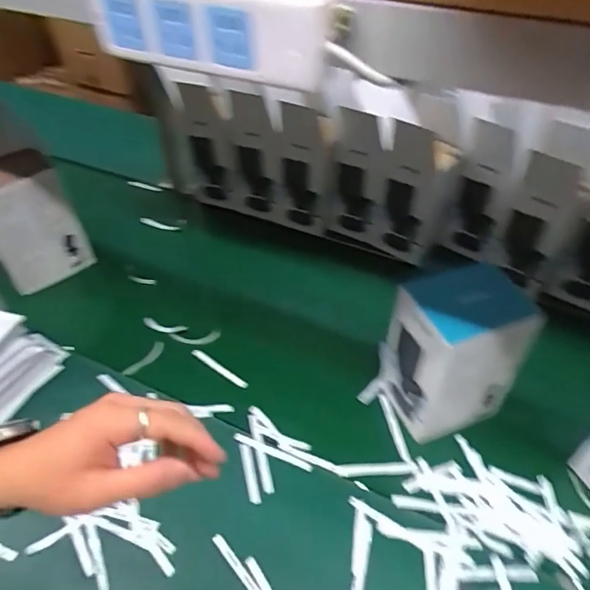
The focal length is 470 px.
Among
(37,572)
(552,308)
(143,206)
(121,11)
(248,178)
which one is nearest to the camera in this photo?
(121,11)

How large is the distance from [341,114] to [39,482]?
764 millimetres

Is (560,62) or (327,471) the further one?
(327,471)

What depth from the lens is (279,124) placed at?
940 mm

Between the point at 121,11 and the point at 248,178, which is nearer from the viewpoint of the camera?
the point at 121,11

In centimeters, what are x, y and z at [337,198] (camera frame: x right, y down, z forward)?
(9.2, -20.9, 99.6)

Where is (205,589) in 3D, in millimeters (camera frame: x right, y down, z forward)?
(-110, 364, 591)

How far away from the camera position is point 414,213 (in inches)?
35.92

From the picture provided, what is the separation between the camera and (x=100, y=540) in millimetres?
618

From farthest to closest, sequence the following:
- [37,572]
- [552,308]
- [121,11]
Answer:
[552,308] → [37,572] → [121,11]

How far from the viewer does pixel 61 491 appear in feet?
1.013

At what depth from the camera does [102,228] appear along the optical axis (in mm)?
1130

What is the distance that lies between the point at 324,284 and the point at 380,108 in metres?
0.386

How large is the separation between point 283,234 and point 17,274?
1.827 ft

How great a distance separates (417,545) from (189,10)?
0.628 meters

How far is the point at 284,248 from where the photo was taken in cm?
108.9

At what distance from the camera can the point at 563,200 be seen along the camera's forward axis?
2.515ft

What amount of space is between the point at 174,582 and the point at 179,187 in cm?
93.3

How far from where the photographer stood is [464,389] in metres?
0.647

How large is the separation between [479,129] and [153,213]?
29.29 inches

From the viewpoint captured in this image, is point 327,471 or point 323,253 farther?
point 323,253

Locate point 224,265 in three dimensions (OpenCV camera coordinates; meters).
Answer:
(-0.165, -0.070, 1.094)

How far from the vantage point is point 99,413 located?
31.9cm
